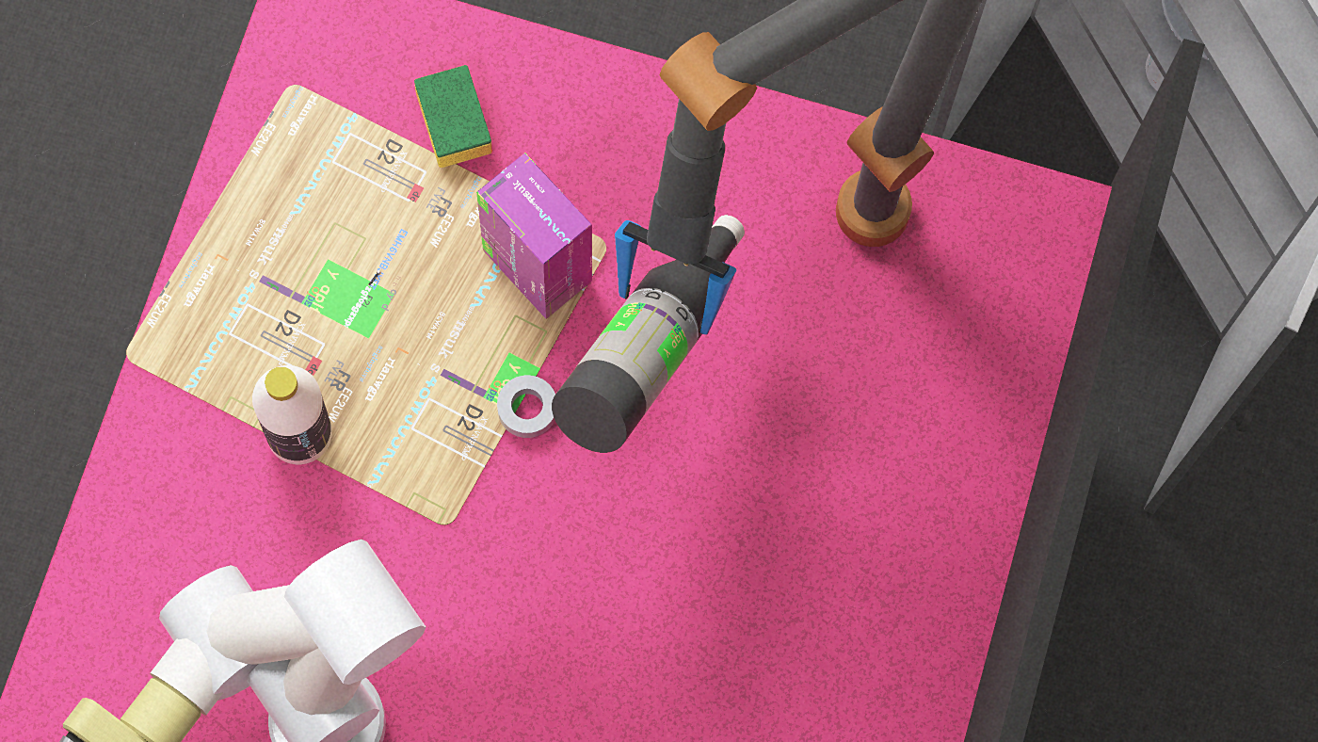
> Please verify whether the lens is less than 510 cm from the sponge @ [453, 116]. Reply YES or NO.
YES
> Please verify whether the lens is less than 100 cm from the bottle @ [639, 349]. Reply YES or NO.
NO
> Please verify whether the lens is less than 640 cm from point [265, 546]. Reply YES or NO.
YES
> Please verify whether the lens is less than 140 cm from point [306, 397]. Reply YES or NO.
NO
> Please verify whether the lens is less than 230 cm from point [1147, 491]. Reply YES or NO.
NO
